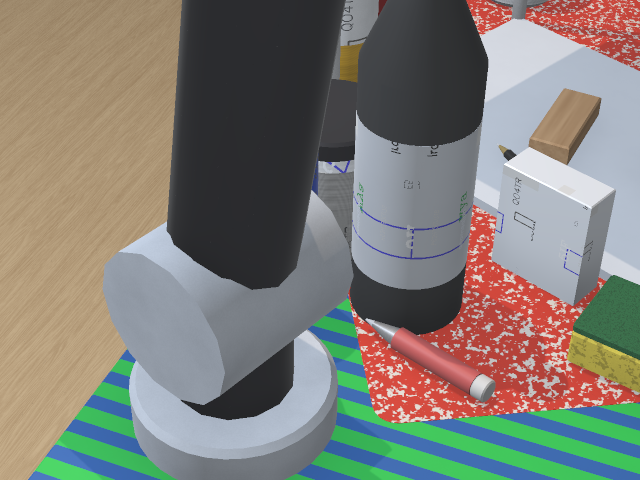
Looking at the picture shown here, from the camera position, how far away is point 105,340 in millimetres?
2084

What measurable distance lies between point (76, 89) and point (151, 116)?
20.7 cm

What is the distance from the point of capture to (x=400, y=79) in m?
0.683

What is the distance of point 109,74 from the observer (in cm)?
275.9

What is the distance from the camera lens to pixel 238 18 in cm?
50.9

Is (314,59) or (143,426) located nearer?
(314,59)

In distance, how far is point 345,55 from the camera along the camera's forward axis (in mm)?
1017

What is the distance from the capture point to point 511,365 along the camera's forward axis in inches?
30.62

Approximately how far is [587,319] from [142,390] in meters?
0.279

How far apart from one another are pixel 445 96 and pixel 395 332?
17.1 centimetres

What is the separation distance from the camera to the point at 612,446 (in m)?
0.726

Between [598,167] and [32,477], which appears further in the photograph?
[598,167]

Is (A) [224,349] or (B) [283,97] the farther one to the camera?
(A) [224,349]

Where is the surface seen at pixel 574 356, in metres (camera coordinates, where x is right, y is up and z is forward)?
(0.162, -0.074, 0.773)

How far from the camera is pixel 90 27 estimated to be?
292.5 centimetres

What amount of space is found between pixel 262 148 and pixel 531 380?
0.293 metres

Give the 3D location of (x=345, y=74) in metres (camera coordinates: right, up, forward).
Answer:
(0.022, 0.140, 1.029)
